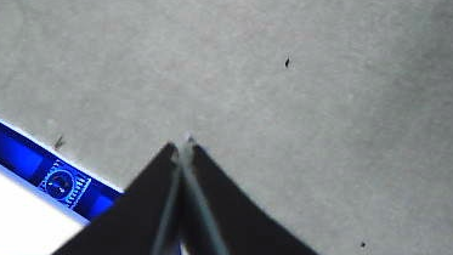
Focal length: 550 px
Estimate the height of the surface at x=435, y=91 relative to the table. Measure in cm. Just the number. 0.0
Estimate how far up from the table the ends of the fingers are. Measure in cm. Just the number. 23.0
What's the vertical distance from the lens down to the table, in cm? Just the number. 36.6
